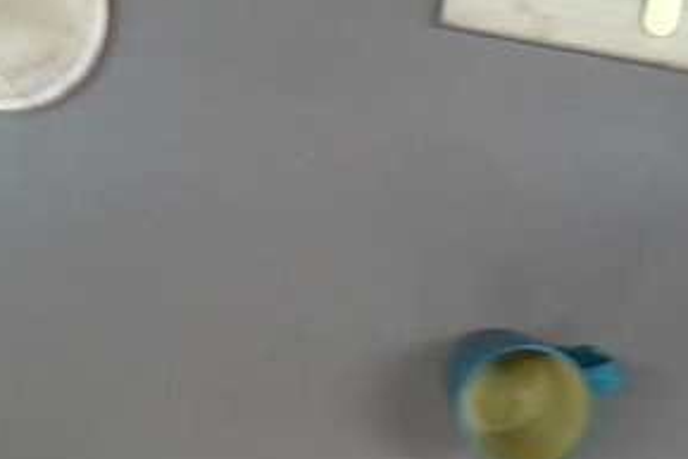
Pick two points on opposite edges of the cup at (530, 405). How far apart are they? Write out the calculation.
Physical size ≈ 9.3 cm
Edge pixels: (447, 389), (592, 418)
Size in the image = sqrt((592 - 447)^2 + (418 - 389)^2) = 148 px
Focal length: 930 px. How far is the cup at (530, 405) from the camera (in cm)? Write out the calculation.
Depth = focal length * physical size / size in the image = 930 * 9.3 / 148 = 58.4 cm
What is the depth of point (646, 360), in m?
0.659
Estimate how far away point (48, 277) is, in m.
0.635
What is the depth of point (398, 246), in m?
0.644
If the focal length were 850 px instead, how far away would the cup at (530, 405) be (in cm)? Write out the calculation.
Depth = focal length * physical size / size in the image = 850 * 9.3 / 148 = 53.4 cm
